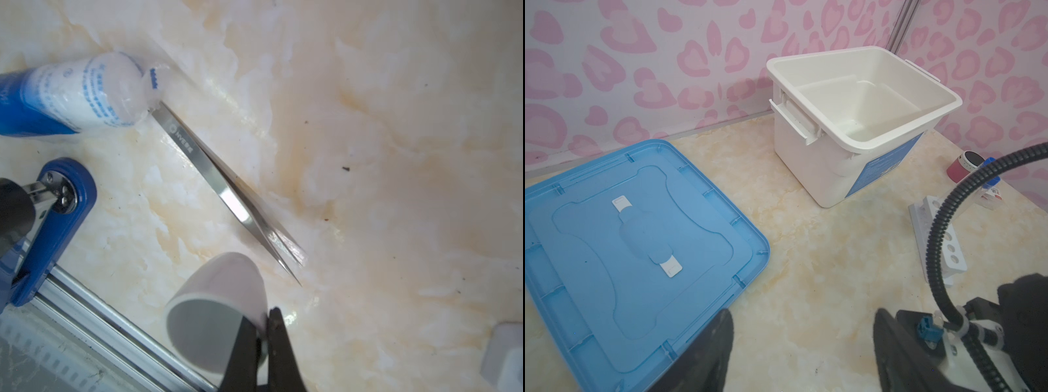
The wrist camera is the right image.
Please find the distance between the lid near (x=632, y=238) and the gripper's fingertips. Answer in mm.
Approximately 340 millimetres.
